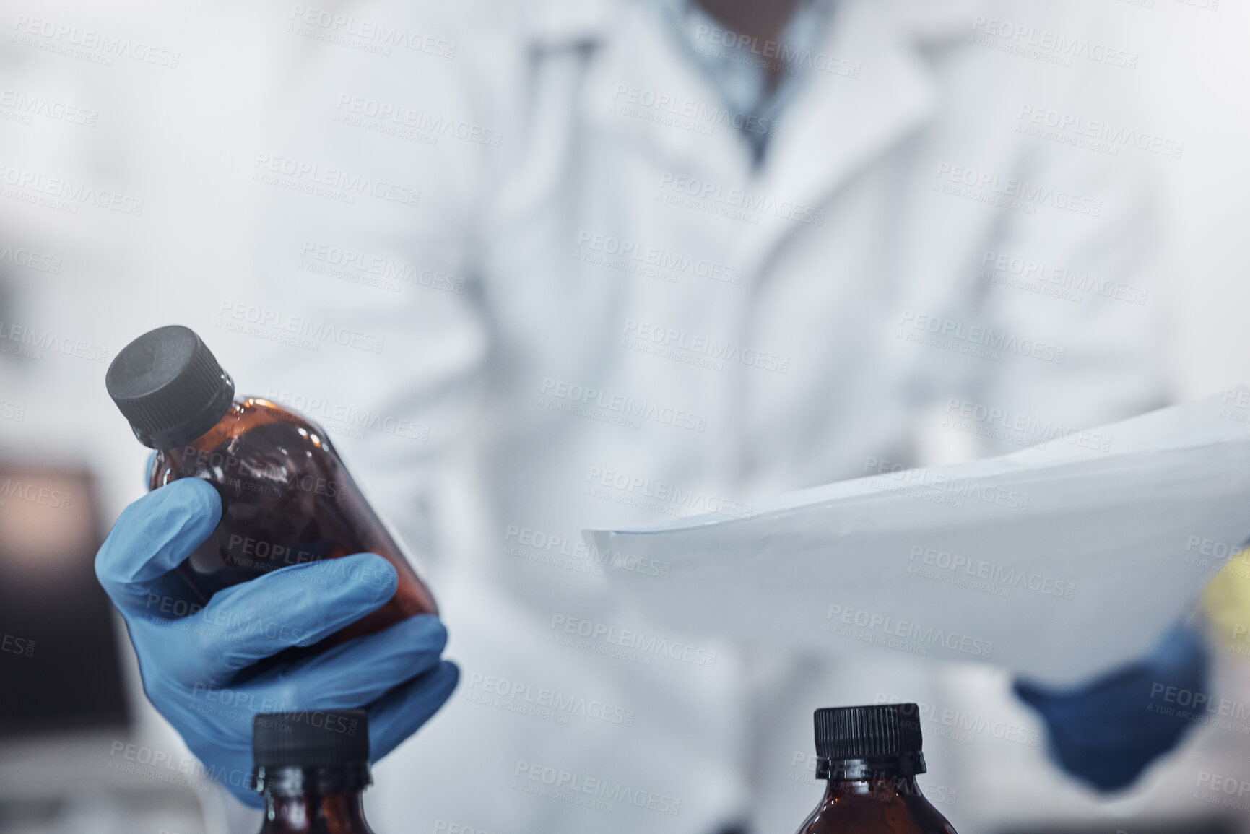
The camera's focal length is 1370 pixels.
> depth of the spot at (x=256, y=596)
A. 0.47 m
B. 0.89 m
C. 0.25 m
A. 0.47 m
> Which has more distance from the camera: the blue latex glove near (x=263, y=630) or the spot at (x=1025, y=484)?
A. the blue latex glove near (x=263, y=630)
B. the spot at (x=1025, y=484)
A. the blue latex glove near (x=263, y=630)
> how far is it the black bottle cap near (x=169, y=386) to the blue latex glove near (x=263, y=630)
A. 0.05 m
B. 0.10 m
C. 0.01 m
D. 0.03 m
B. 0.10 m
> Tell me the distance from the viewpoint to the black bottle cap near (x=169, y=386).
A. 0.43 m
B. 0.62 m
A. 0.43 m
